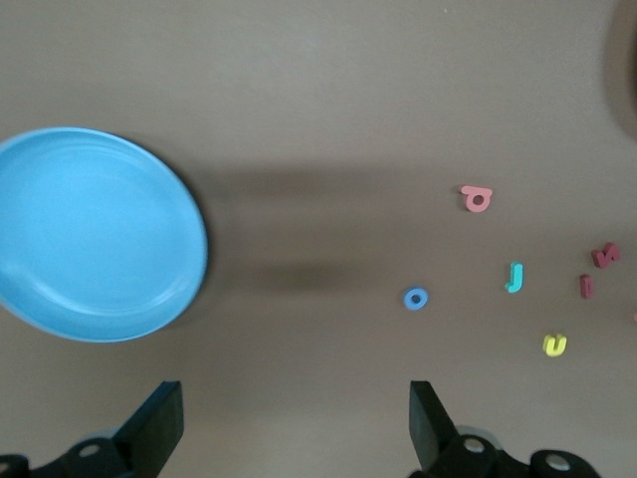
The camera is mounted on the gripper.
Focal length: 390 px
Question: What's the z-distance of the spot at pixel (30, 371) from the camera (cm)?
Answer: 39.8 centimetres

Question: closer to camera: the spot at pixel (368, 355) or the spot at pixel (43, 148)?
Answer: the spot at pixel (43, 148)

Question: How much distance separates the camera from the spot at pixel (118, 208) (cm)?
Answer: 34.9 centimetres

